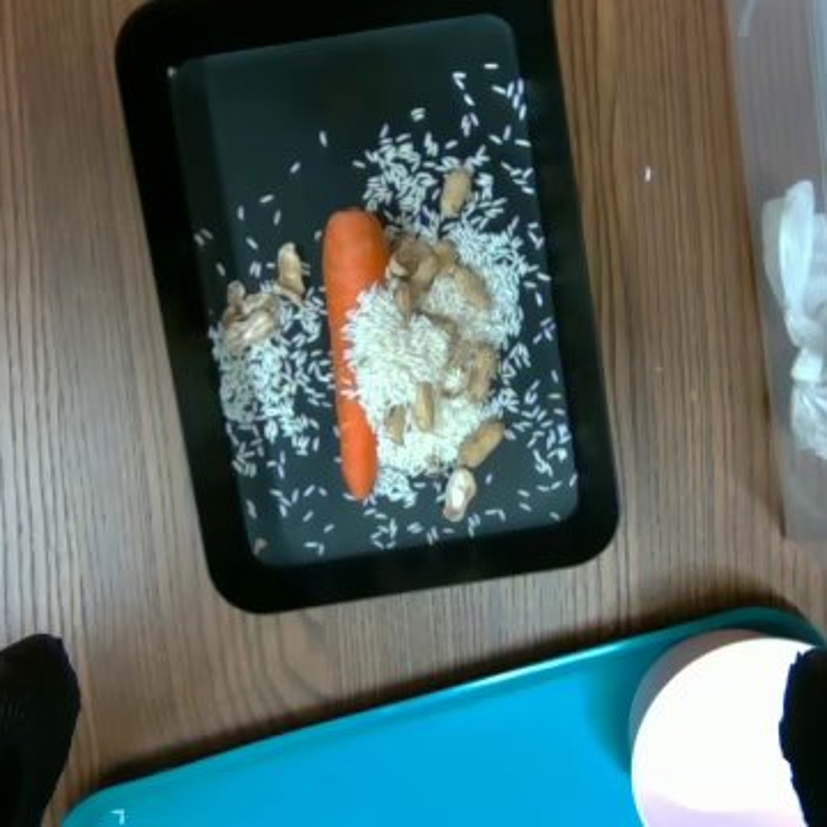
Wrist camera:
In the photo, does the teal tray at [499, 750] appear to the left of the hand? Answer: No
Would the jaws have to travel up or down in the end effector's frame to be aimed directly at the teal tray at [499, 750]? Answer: Down
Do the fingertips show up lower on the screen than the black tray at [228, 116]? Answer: Yes
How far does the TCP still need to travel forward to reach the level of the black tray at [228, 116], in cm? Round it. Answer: About 31cm
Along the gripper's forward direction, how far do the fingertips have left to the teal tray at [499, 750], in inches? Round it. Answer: About 8in
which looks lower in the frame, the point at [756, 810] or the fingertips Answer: The point at [756, 810]
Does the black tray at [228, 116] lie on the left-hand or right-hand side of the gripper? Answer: Left
